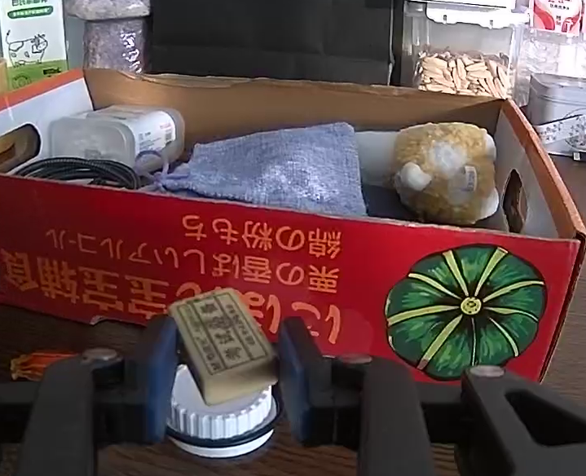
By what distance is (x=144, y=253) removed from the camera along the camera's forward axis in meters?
0.23

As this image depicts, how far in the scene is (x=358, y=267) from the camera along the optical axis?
0.710 feet

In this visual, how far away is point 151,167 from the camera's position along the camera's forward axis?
406 millimetres

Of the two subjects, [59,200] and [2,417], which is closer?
[2,417]

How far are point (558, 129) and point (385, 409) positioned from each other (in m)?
0.50

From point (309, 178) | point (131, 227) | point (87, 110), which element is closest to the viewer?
point (131, 227)

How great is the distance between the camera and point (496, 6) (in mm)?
472

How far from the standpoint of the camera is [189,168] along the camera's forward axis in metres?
0.28

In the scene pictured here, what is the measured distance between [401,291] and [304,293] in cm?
3.6

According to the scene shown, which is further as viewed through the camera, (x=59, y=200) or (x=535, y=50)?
(x=535, y=50)

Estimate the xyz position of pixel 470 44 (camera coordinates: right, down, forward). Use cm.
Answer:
(16.9, -17.6, 52.8)

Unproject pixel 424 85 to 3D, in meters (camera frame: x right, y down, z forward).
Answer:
(0.126, -0.142, 0.552)

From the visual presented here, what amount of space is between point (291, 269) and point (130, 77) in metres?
0.29

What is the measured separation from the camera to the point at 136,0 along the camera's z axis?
0.61 metres

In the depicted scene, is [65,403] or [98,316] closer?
[65,403]

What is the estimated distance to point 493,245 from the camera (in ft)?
0.66

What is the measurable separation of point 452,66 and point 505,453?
515mm

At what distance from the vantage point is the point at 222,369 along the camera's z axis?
130 millimetres

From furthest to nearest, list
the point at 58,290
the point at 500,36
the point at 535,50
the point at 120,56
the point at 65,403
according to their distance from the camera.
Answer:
the point at 120,56 > the point at 535,50 > the point at 500,36 > the point at 58,290 > the point at 65,403

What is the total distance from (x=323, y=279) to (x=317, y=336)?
2.7 cm

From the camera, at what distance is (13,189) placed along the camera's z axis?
0.23 meters

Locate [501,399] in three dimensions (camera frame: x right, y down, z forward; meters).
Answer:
(0.031, 0.024, 0.083)

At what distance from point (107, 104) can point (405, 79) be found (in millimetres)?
291
